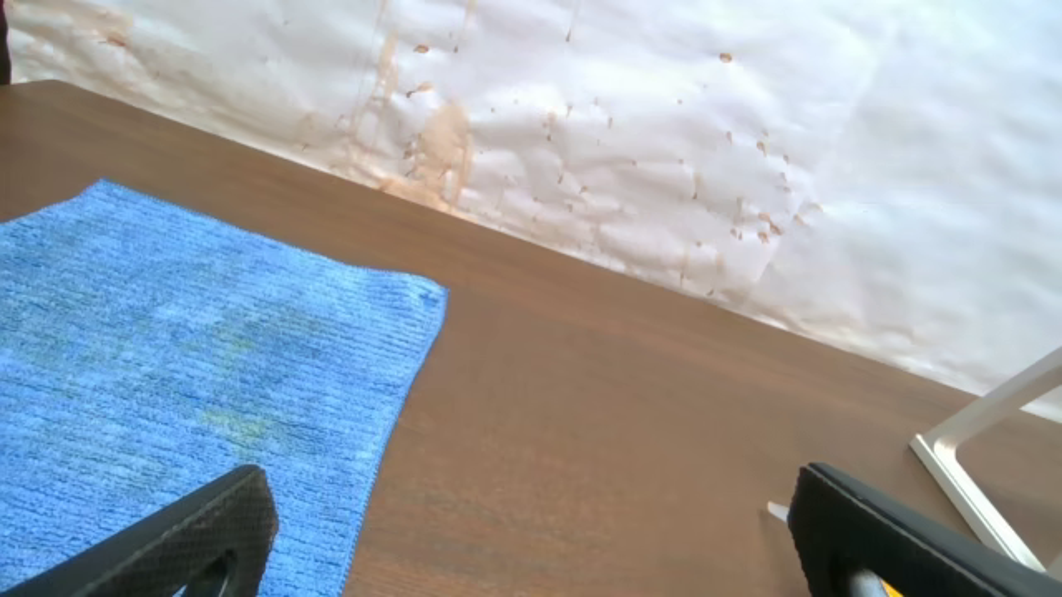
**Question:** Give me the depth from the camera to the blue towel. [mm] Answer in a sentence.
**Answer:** It's 308 mm away.

